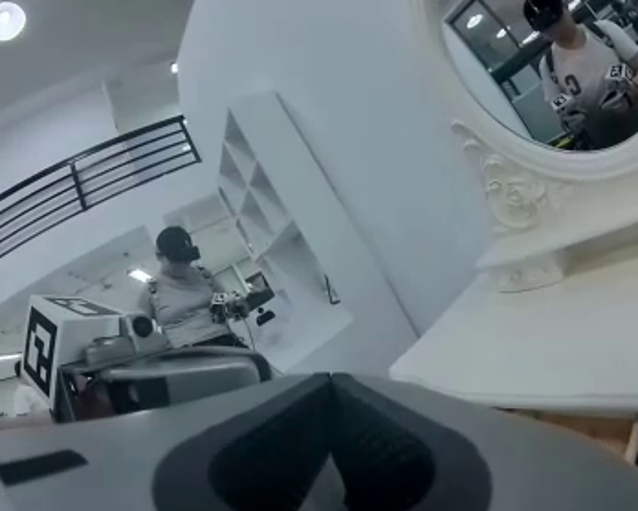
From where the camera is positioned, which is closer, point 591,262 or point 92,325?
point 92,325

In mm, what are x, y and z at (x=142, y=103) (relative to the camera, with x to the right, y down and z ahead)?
(-2318, -1911, 2960)

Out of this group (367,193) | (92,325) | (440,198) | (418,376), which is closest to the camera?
(92,325)

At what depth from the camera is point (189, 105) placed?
100.20 inches

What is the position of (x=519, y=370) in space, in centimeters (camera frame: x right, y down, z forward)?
(29.5, 17.9, 34.4)

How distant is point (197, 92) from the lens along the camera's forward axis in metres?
2.196

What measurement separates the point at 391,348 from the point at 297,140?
103.9 centimetres

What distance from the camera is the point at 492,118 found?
1.699 feet

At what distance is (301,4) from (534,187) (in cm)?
102.6

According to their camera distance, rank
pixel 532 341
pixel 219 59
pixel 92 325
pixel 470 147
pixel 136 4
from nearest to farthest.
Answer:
pixel 92 325
pixel 532 341
pixel 470 147
pixel 219 59
pixel 136 4

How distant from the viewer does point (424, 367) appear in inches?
20.45

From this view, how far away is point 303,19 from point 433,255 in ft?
3.365

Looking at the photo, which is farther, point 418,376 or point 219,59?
point 219,59

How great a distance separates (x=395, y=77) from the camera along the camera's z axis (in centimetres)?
70.8

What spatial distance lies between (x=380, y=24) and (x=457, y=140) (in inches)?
16.36

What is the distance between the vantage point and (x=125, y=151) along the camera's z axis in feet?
8.687

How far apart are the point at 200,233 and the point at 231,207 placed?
1.975m

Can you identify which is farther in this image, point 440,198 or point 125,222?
point 125,222

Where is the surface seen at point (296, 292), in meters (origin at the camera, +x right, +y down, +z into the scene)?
(-0.142, 0.228, 1.713)

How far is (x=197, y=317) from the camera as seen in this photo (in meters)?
1.298

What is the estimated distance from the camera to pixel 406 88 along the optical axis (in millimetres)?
700

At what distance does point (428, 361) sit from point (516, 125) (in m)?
0.558

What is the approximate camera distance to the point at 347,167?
1.088m
